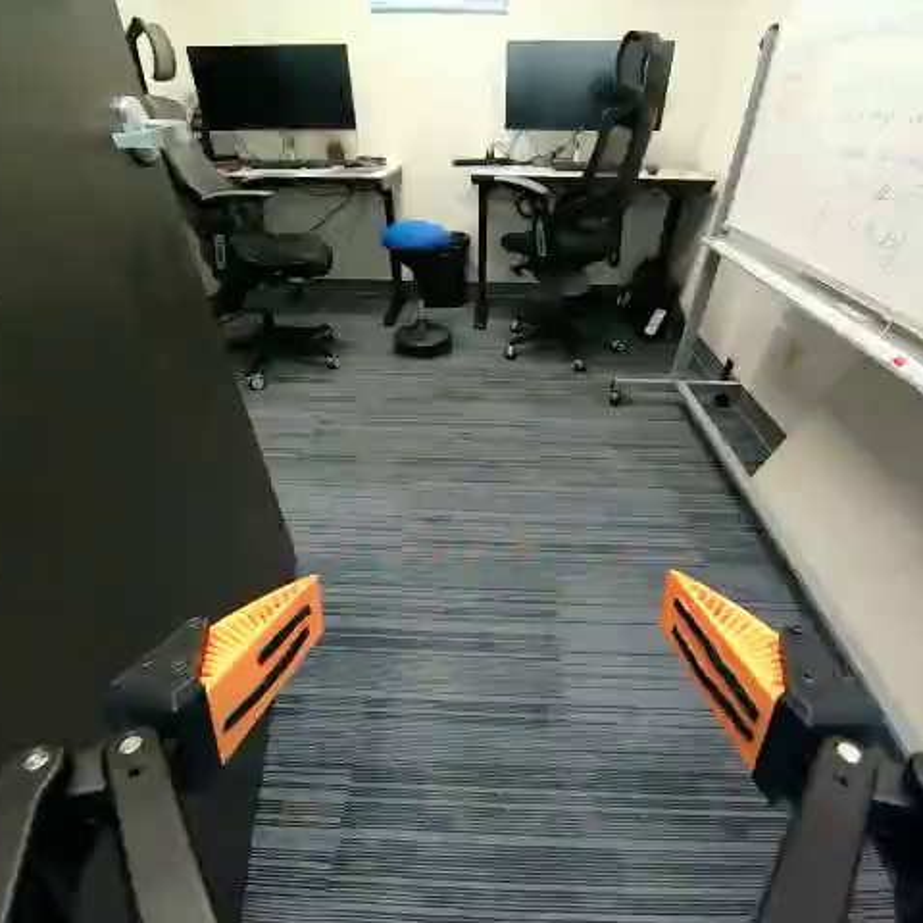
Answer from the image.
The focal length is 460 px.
Tell me the actual length of the monitor at x=281, y=87. Measure in cm. Just the number. 81
What's the camera's distance to the monitor at x=281, y=87? Measure in cm. Just the number. 237
